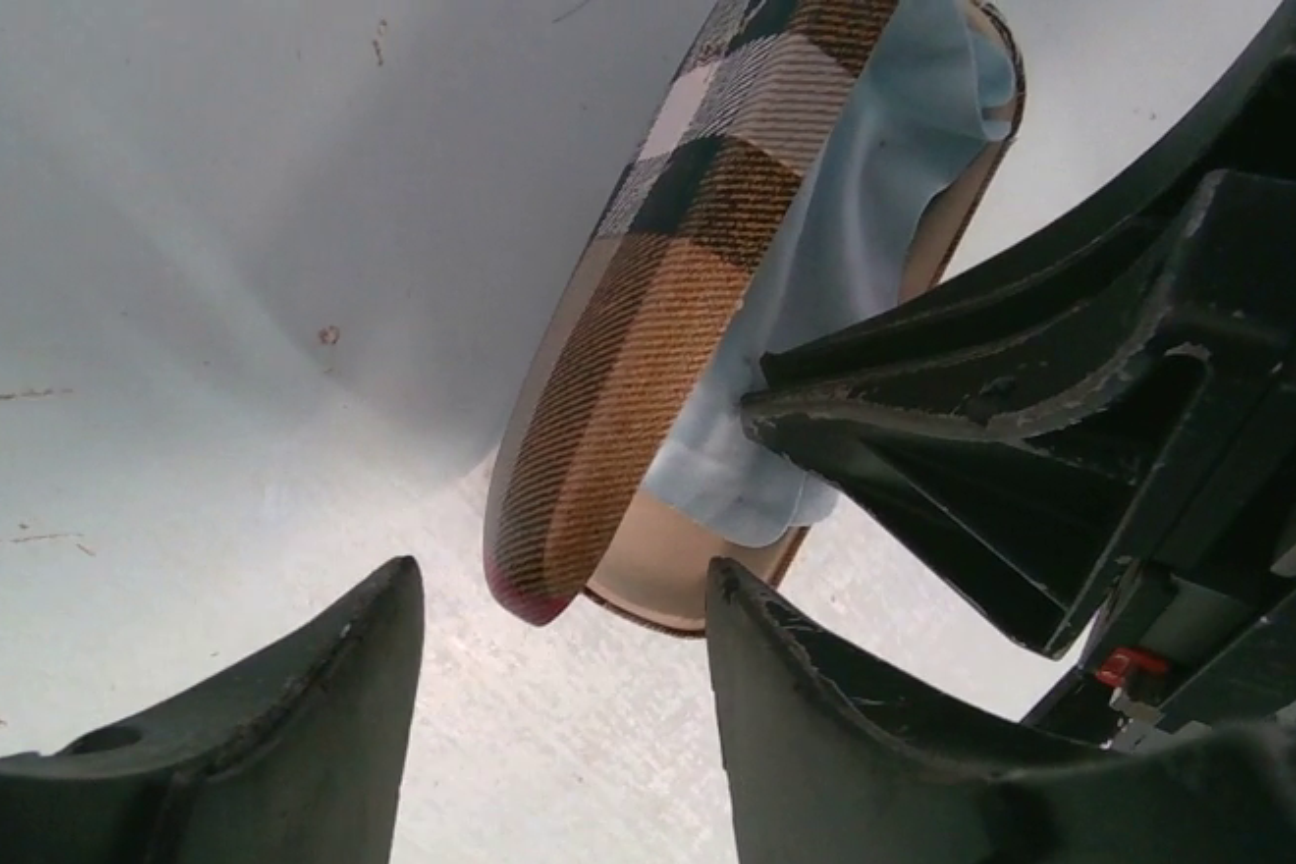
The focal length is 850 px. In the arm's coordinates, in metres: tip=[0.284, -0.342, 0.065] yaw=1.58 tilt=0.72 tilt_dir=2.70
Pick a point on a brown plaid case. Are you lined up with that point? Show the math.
Brown plaid case: pixel (778, 54)
Where the gripper would land, going straight down: (562, 574)
Gap right in the picture ~ 0.027 m
Gap up in the picture ~ 0.083 m
Picture right, in the arm's axes = (cos(yaw), sin(yaw)) = (cos(1.58), sin(1.58)) = (-0.009, 1.000)
Picture up, in the arm's axes = (-sin(yaw), cos(yaw)) = (-1.000, -0.009)
Move = gap right * picture right + gap up * picture up = 0.027 * (-0.009, 1.000) + 0.083 * (-1.000, -0.009) = (-0.083, 0.026) m
Target = tip + move = (0.284, -0.342) + (-0.083, 0.026) = (0.201, -0.316) m
Length of the move = sqrt((-0.083)**2 + 0.026**2) = 0.087 m
Lined up (within 0.02 m)? 0.087 >= 0.02, so no
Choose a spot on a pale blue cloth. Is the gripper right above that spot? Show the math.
Pale blue cloth: pixel (912, 132)
Where the gripper would land, going straight down: (562, 574)
Gap right in the picture ~ 0.099 m
Gap up in the picture ~ 0.082 m
Picture right, in the arm's axes = (cos(yaw), sin(yaw)) = (cos(1.58), sin(1.58)) = (-0.009, 1.000)
Picture up, in the arm's axes = (-sin(yaw), cos(yaw)) = (-1.000, -0.009)
Move = gap right * picture right + gap up * picture up = 0.099 * (-0.009, 1.000) + 0.082 * (-1.000, -0.009) = (-0.083, 0.098) m
Target = tip + move = (0.284, -0.342) + (-0.083, 0.098) = (0.201, -0.244) m
Length of the move = sqrt((-0.083)**2 + 0.098**2) = 0.128 m
Lined up (within 0.02 m)? 0.128 >= 0.02, so no
